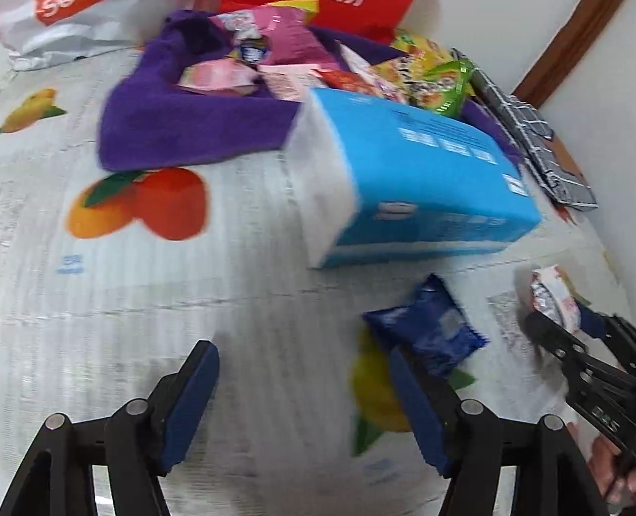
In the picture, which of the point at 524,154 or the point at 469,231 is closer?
the point at 469,231

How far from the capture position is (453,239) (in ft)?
0.523

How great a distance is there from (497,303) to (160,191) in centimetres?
22.8

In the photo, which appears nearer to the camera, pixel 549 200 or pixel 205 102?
pixel 205 102

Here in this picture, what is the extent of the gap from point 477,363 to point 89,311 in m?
0.207

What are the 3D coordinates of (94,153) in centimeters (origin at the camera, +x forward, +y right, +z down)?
(14.7, -14.2, -6.9)

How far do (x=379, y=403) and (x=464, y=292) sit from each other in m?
0.098

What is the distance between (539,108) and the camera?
530mm

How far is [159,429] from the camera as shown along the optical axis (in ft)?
0.201

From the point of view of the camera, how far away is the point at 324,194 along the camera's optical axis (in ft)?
0.447

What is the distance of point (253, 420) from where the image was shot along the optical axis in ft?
0.350

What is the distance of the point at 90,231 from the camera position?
0.124 m

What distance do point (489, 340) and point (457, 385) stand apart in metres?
0.045

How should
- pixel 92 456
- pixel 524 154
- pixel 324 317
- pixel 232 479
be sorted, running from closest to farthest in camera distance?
pixel 92 456, pixel 232 479, pixel 324 317, pixel 524 154

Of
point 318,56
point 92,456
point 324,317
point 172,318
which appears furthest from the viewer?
point 318,56

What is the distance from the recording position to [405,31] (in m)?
0.357

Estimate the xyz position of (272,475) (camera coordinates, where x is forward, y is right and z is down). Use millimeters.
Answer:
(94, -17, 84)

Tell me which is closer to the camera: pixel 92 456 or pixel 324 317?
pixel 92 456

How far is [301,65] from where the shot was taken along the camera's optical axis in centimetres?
22.8

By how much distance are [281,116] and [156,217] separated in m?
0.092

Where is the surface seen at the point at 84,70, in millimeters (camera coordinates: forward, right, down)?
(190, -227, -191)

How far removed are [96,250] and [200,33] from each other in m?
0.233

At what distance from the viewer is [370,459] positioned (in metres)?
0.107
